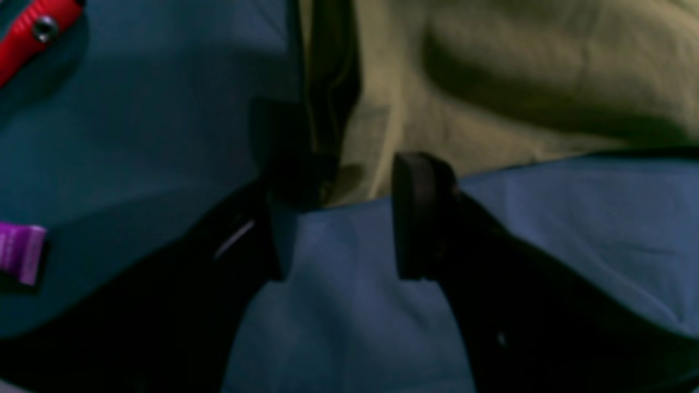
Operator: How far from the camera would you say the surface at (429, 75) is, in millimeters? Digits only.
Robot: 145
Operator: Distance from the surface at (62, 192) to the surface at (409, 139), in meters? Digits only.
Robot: 0.157
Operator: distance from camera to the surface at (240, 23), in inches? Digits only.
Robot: 5.4
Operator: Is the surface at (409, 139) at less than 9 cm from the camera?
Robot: no
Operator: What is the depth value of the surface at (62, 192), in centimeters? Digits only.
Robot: 12.7
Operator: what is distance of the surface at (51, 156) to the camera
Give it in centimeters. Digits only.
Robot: 12.6
